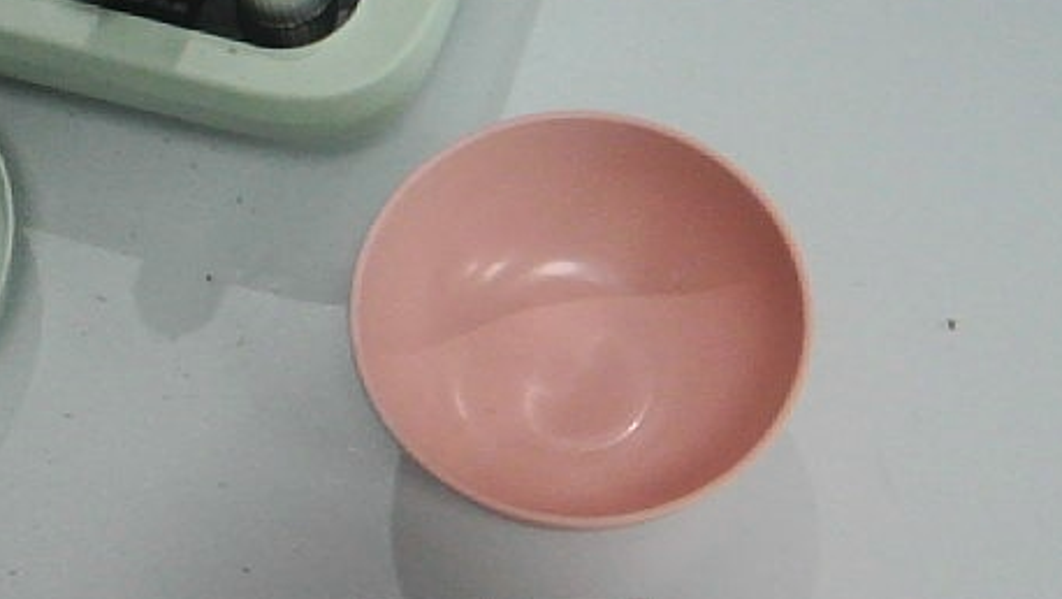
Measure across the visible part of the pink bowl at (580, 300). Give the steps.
Actual size ≈ 13.4 cm
Edges: (351, 320), (808, 320)
Size in the image = 808 - 351 = 457 px
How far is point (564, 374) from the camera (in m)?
0.381
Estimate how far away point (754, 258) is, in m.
0.357
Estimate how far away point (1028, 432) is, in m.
0.380
